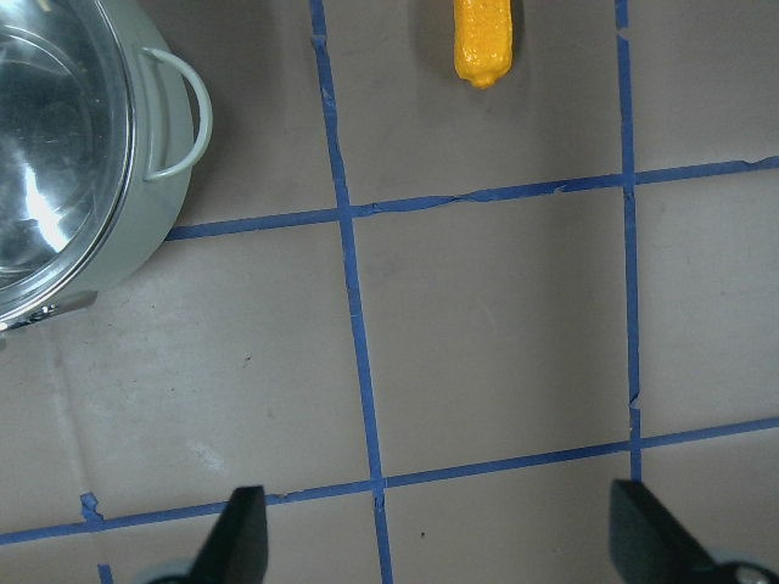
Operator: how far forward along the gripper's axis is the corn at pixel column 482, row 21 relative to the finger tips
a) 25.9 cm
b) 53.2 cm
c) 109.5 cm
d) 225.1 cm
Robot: a)
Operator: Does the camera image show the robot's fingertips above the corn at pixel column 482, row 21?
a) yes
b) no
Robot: b)
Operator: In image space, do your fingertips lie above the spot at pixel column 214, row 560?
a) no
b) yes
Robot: b)
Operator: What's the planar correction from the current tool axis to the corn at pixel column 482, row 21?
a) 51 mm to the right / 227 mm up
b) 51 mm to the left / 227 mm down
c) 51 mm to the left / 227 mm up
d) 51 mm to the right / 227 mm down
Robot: a)
